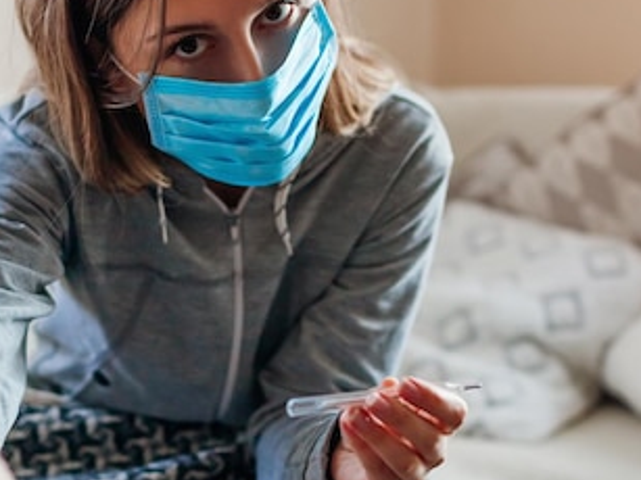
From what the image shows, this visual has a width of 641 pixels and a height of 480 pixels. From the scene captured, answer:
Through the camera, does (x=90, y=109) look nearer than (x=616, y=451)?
Yes

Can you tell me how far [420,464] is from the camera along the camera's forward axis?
0.85 metres

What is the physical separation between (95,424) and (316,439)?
222 millimetres

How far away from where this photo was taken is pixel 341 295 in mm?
1101

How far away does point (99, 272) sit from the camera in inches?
41.6

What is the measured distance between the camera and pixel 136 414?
1120mm

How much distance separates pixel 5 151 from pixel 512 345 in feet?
2.91

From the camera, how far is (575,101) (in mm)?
2023

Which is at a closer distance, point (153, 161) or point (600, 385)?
point (153, 161)

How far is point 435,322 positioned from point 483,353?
0.08 m

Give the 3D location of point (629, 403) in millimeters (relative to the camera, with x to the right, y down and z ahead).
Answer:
(386, 205, 1657)

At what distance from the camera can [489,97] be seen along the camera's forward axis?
2105 millimetres

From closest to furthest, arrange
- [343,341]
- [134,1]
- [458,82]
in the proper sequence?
[134,1]
[343,341]
[458,82]

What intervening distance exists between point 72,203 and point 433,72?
1.71 m

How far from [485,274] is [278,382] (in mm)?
756

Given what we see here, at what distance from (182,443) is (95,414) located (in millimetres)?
79

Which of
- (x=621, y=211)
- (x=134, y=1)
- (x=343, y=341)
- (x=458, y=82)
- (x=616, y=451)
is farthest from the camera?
(x=458, y=82)

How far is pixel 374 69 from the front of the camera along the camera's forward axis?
112cm

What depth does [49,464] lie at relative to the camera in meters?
1.07

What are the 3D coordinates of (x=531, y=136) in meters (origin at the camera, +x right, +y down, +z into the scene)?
(0.32, -0.16, 2.02)

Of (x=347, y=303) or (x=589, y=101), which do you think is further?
(x=589, y=101)

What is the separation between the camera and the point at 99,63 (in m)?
0.98

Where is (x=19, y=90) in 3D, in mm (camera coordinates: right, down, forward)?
(-248, -123, 1081)
